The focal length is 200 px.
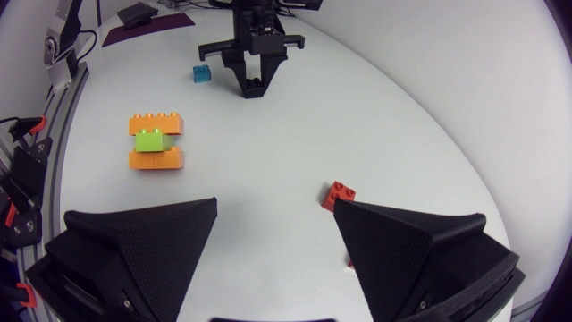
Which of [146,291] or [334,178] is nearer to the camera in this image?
[146,291]

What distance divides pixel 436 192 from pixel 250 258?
348 mm

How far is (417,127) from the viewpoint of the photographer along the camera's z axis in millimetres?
428

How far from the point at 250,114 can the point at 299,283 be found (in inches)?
9.79

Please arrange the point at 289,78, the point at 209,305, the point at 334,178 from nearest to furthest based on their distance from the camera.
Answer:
the point at 209,305
the point at 334,178
the point at 289,78

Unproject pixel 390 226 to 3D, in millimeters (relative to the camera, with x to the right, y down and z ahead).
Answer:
(40, 27, 62)

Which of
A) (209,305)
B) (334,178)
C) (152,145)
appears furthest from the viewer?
(334,178)

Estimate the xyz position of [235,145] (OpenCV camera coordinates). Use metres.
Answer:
(-0.057, -0.007, 0.270)

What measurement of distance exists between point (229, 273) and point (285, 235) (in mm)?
72

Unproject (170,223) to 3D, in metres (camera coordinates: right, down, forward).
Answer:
(-0.039, 0.026, 0.063)

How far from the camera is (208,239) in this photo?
18.4 cm

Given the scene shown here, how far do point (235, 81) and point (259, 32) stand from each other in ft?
0.57

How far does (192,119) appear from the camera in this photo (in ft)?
0.93

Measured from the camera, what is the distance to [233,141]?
0.27 m

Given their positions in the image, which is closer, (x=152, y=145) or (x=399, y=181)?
(x=152, y=145)

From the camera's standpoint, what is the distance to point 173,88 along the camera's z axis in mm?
323

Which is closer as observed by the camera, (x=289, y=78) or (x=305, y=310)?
(x=305, y=310)

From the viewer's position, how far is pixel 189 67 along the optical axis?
37.8 cm

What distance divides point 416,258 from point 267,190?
0.20 meters

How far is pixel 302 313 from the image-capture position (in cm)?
15.1

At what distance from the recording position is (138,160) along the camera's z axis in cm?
18.5

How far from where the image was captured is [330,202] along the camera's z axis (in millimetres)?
225

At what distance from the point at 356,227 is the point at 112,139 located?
1.047 feet
